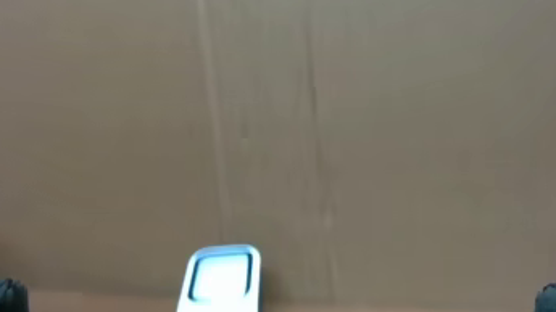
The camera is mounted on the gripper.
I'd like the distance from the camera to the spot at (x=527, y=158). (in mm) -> Approximately 569 mm.
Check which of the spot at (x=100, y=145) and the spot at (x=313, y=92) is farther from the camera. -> The spot at (x=100, y=145).
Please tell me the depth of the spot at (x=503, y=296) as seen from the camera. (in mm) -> Approximately 615 mm.
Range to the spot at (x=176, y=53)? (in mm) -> Approximately 675 mm.
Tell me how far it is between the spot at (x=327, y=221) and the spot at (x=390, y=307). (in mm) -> Approximately 132 mm.
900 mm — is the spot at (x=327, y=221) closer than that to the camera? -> Yep.
